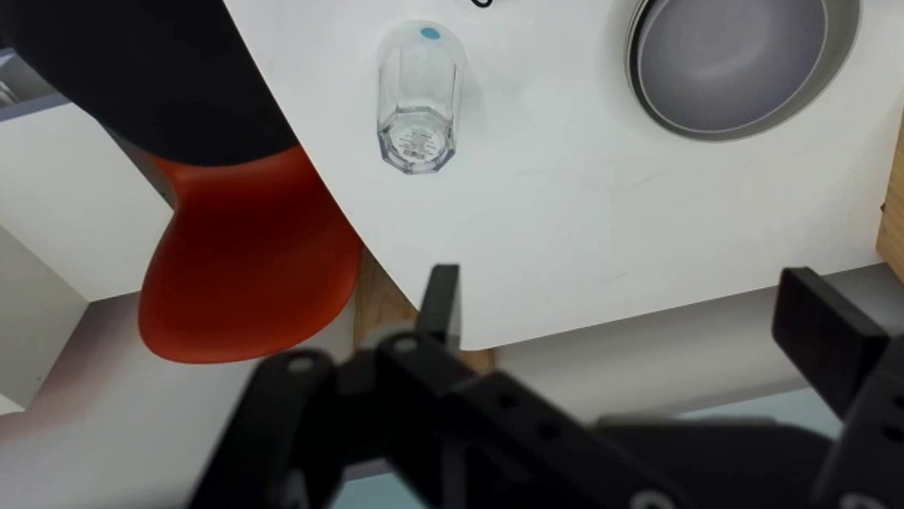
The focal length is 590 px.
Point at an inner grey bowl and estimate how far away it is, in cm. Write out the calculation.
Position in the image: (762, 41)
Edges: (629, 34), (855, 34)
Apparent span = 855 - 629 = 226 px
Actual span ~ 21.4 cm
Distance from the camera = focal length * actual span / apparent span = 590 * 21.4 / 226 = 55.9 cm
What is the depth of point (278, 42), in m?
0.586
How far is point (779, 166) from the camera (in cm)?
75.0
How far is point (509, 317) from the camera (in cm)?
92.2
